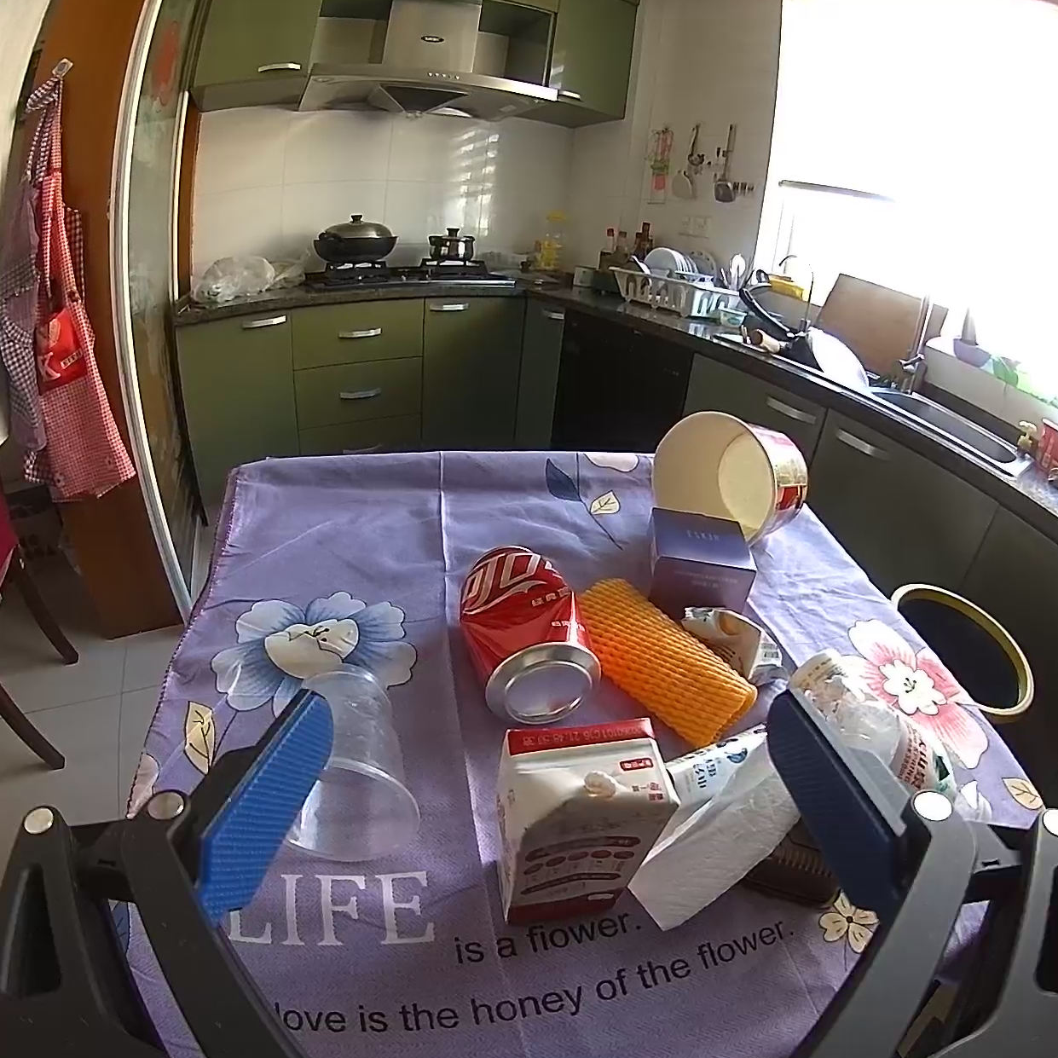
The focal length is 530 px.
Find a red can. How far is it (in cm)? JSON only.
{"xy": [521, 624], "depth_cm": 30.1}
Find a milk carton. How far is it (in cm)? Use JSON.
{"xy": [587, 797], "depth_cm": 14.0}
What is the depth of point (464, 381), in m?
1.875
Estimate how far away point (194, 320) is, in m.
1.256
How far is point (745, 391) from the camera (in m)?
1.094
